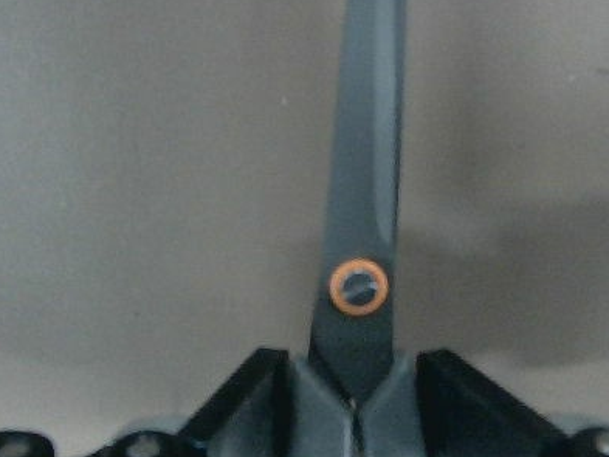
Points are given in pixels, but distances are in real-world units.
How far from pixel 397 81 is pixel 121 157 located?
66 millimetres

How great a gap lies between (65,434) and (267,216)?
7.6cm

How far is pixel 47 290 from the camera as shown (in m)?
0.172

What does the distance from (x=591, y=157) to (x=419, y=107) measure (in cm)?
4.0

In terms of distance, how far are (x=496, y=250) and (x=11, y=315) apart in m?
0.117

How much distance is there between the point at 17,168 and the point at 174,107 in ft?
0.129

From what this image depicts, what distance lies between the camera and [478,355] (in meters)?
0.175

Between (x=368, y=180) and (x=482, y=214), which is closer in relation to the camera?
(x=368, y=180)

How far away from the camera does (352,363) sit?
0.458 ft

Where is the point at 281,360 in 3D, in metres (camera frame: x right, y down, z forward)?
(-0.004, 0.025, 0.138)

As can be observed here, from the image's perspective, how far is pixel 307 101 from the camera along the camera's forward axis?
0.528 feet

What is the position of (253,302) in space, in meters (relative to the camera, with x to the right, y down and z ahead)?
(-0.012, 0.018, 0.172)

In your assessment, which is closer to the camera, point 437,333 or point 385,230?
point 385,230

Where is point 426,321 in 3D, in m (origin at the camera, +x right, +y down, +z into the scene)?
(0.030, 0.022, 0.175)

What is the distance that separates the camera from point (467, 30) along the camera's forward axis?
6.23 inches

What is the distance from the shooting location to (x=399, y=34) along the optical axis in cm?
14.0

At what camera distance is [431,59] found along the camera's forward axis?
161 millimetres

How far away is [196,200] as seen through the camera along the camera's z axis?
167mm

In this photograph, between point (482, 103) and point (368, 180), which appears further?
point (482, 103)

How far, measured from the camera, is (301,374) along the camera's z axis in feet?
0.453

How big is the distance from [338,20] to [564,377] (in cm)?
10.0
